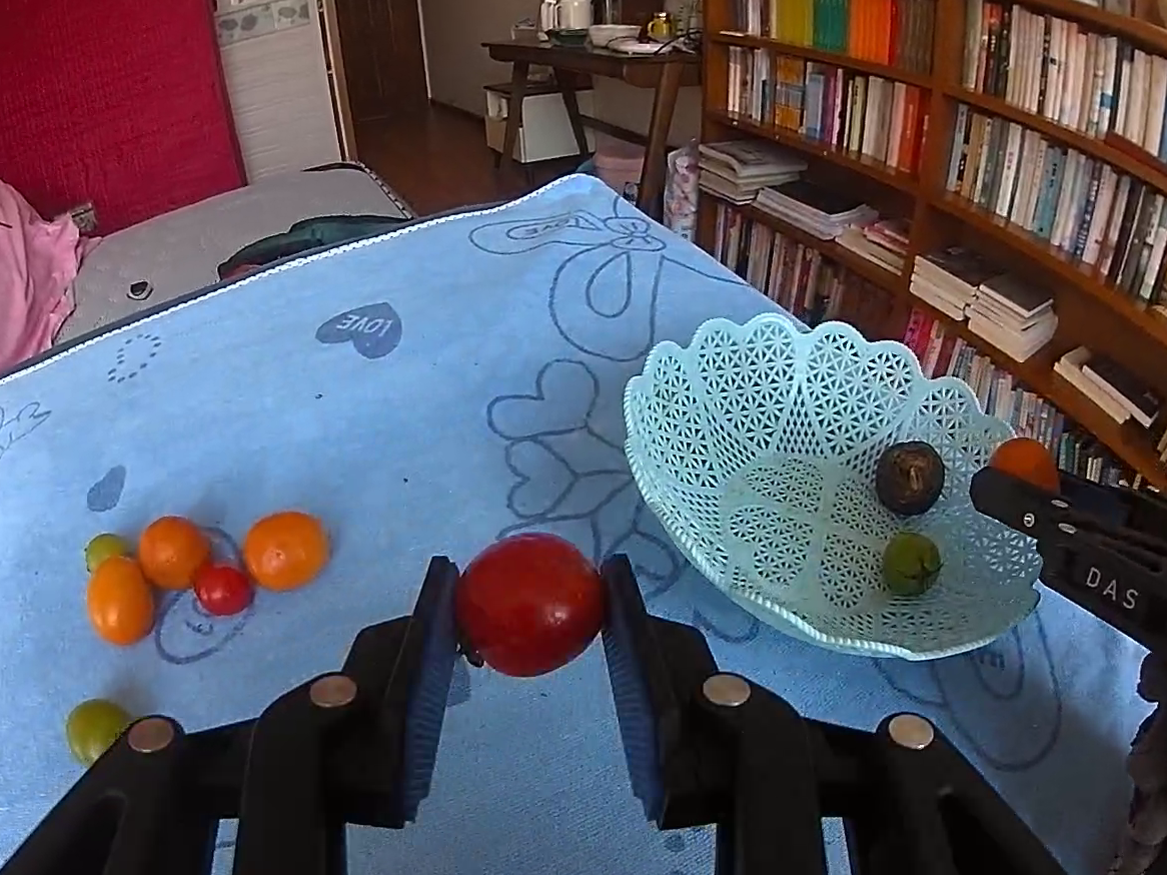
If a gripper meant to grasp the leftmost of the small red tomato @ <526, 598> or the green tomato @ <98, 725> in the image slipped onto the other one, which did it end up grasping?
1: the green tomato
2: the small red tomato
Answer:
2
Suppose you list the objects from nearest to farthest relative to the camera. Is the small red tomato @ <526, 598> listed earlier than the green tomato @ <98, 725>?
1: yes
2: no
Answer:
1
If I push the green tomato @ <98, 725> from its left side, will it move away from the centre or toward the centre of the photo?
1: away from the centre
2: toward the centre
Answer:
2
